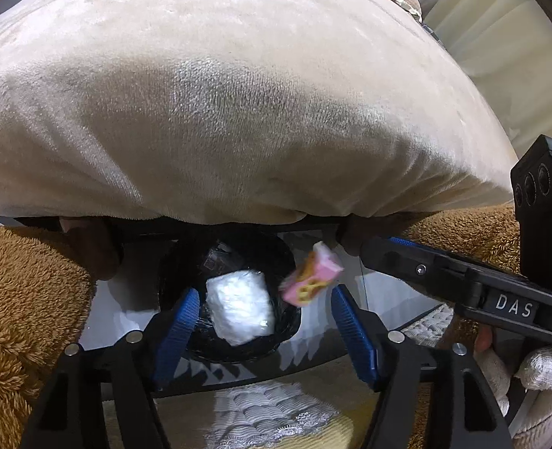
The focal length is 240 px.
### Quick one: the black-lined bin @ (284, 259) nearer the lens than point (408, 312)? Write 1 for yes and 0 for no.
1

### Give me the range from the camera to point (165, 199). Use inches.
I'd estimate 5.7 in.

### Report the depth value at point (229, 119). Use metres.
It's about 0.102 m away.

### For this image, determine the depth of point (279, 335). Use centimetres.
Maybe 36.9 cm.

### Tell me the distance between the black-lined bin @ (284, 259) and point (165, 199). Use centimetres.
It comes to 30.7 cm.

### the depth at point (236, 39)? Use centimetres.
Depth: 8.5 cm.

